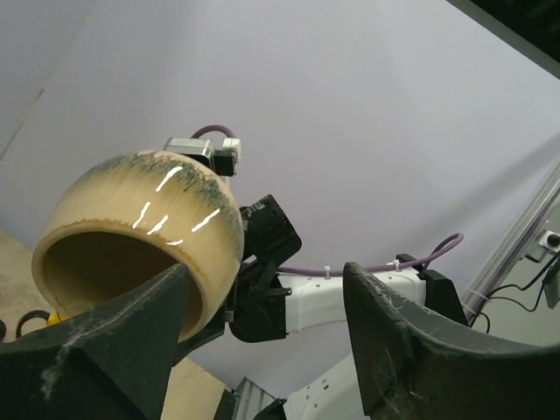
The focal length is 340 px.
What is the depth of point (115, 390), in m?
0.08
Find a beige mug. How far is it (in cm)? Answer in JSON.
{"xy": [144, 212], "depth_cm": 15.1}
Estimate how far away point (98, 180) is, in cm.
16.1
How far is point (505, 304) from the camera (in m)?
0.71
